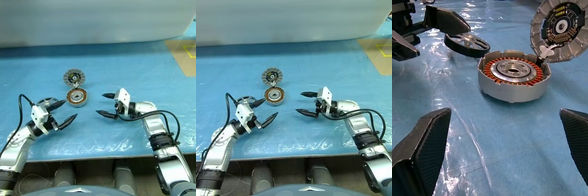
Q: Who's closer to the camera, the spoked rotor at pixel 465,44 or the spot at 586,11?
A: spot at 586,11
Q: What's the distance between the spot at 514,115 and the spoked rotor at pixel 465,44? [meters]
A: 0.166
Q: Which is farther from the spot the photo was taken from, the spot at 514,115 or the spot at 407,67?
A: spot at 407,67
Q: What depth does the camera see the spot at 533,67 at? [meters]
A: 0.218
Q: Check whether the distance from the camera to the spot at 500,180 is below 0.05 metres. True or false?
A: False
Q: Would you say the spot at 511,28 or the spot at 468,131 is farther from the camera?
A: spot at 511,28
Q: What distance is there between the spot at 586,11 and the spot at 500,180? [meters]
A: 0.195
